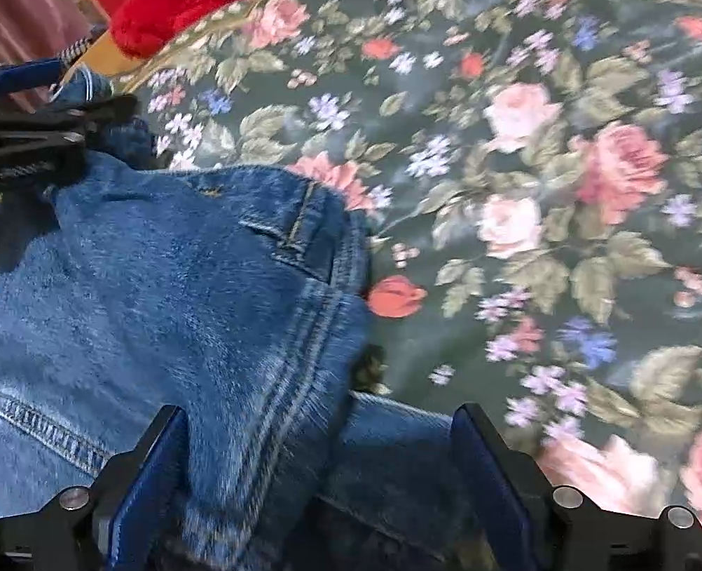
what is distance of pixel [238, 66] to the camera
I'd estimate 267 millimeters.
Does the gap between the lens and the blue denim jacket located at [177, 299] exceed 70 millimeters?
yes
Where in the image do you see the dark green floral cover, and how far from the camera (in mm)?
[597, 103], 195 millimeters
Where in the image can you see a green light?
There isn't a green light in this view.
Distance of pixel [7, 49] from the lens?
Maybe 943 millimeters.
